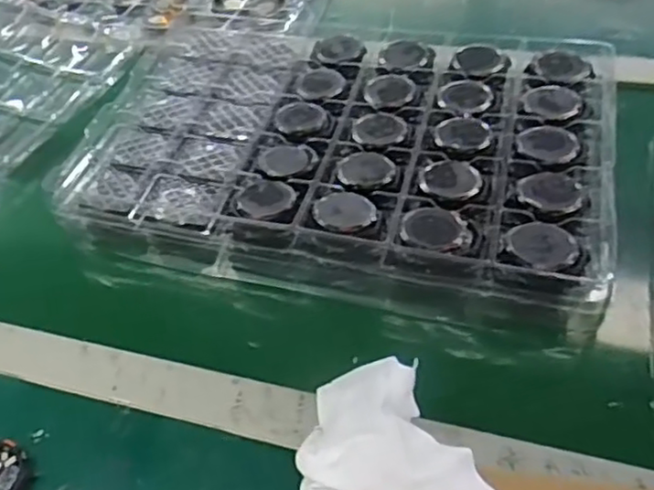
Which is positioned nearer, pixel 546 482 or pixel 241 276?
pixel 546 482

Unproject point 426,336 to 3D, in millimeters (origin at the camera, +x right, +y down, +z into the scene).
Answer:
(79, 75, 541)

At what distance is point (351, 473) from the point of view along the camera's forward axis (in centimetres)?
35.7

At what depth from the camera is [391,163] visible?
0.547 m

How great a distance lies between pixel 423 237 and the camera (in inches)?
18.91

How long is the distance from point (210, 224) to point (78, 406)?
0.560 ft

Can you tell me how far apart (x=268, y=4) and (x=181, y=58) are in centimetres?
16.9

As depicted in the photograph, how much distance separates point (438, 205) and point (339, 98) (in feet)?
0.548

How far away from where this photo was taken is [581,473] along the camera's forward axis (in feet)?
1.313

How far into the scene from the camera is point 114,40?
0.732 m

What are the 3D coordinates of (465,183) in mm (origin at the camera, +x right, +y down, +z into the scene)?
(105, -47, 525)

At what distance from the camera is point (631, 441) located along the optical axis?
454mm

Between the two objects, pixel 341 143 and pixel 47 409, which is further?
pixel 341 143

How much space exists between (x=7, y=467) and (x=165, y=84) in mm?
402

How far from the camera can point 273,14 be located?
2.553 ft

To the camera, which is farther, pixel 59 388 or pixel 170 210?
pixel 170 210

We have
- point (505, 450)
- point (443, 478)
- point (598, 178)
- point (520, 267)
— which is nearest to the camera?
point (443, 478)

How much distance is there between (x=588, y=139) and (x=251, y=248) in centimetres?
29.1

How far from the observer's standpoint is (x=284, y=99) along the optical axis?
63.1 cm

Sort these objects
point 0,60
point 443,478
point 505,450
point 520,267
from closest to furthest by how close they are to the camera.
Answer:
point 443,478 → point 505,450 → point 520,267 → point 0,60

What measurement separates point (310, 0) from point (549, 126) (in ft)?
1.205

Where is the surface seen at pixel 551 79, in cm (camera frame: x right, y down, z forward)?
(19.7, -14.8, 61.9)

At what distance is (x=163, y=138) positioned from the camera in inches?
23.46
